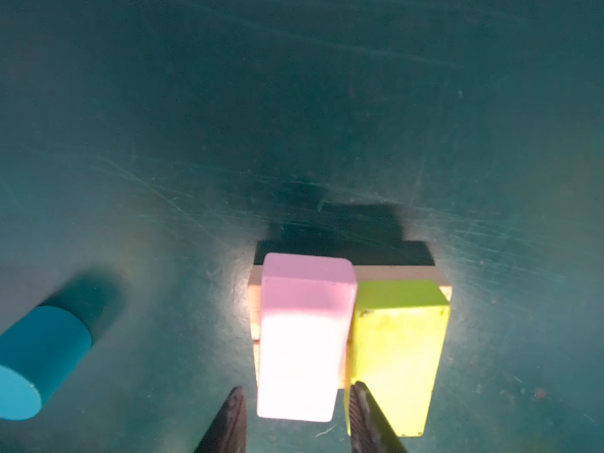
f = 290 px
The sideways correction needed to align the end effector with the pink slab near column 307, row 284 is 5mm right.
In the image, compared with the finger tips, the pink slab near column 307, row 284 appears higher.
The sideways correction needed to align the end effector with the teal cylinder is 105mm left.
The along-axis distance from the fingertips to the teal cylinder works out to 13mm.
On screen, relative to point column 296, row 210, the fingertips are lower.
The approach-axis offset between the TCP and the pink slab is 12mm.
